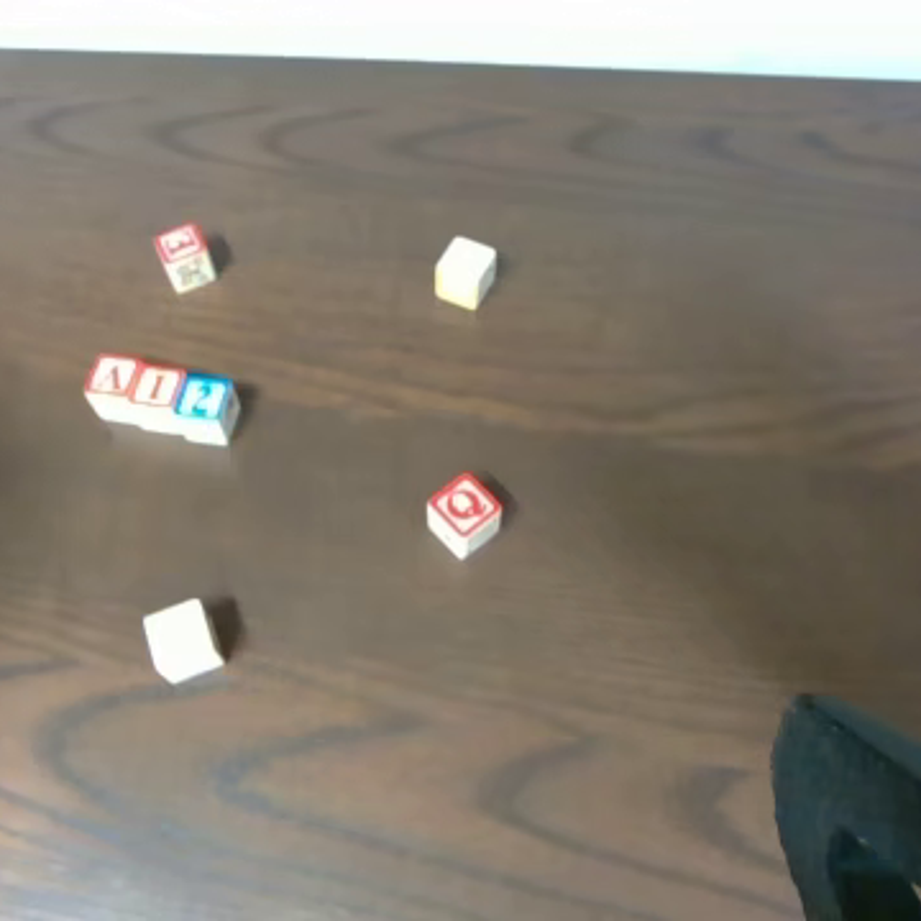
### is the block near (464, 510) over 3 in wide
no

